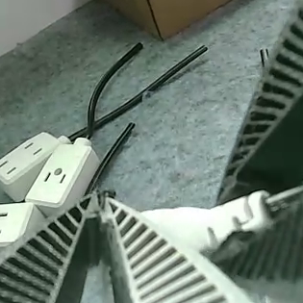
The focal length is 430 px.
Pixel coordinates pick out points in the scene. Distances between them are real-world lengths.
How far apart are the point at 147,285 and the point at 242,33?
290mm

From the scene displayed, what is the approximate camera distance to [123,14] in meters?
0.43

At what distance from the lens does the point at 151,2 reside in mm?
345

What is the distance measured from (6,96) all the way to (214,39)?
19.2 cm

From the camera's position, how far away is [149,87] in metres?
0.33

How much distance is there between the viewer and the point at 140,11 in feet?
1.22

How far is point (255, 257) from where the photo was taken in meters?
0.08

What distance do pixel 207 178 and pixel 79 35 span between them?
241mm

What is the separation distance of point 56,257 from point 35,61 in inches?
13.93

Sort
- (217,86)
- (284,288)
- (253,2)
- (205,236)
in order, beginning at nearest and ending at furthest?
(284,288) → (205,236) → (217,86) → (253,2)

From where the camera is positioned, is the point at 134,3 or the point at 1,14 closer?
the point at 134,3

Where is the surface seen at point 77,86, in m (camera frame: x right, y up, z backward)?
(-0.063, 0.056, -0.365)

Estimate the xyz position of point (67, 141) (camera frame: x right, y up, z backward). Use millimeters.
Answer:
(-59, 7, -301)

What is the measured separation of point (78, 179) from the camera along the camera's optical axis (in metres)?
0.26

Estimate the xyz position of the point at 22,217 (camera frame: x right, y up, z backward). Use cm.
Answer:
(-7.4, -3.8, -24.7)

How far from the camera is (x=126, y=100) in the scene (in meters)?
0.33

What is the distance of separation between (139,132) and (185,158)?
45mm

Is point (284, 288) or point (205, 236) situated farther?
point (205, 236)

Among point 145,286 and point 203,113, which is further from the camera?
point 203,113

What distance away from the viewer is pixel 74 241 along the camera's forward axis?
0.10 metres

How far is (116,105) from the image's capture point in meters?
0.33

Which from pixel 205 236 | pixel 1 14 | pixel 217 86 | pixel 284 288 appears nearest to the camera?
pixel 284 288
